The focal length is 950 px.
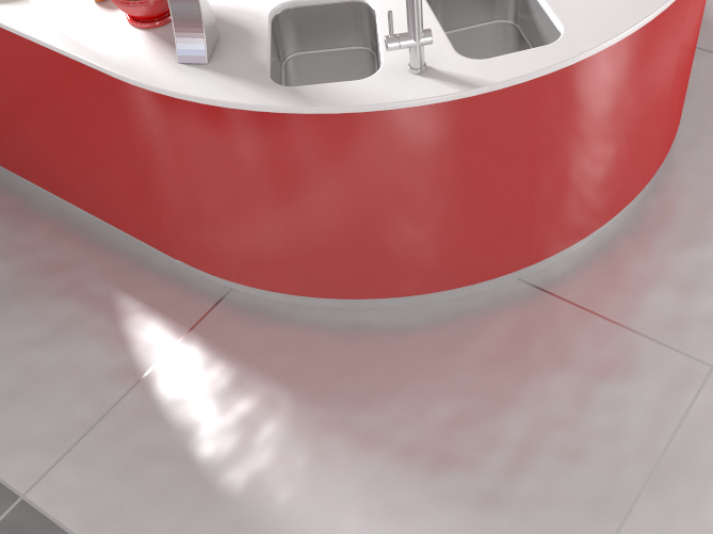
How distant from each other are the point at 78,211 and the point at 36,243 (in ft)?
0.65

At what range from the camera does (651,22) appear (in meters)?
2.66

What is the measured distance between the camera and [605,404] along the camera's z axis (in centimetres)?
283

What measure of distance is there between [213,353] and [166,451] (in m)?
0.38

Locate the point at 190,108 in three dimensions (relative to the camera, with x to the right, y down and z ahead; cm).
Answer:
(-45, -43, 261)

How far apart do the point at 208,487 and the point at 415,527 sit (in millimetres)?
621

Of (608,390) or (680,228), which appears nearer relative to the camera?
(608,390)

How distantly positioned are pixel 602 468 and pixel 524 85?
3.63 ft

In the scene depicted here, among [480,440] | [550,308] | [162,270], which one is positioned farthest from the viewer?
[162,270]

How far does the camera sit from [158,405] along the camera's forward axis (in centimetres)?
298

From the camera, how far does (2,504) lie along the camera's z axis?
279 centimetres

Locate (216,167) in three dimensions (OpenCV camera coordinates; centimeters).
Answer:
(-40, -29, 276)

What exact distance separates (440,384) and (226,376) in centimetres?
69

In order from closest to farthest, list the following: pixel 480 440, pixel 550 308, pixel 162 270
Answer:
pixel 480 440, pixel 550 308, pixel 162 270

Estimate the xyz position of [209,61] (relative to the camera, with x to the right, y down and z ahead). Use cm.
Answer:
(-41, -57, 267)

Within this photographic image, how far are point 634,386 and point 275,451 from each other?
1.11 metres

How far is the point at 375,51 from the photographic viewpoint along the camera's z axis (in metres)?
2.93

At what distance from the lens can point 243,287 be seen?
3242 millimetres

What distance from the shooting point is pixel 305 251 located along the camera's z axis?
2925mm

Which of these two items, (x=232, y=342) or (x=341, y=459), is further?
(x=232, y=342)

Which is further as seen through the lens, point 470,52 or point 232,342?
point 232,342

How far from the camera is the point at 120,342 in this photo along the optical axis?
10.4 feet

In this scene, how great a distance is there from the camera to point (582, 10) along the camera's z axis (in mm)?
2680
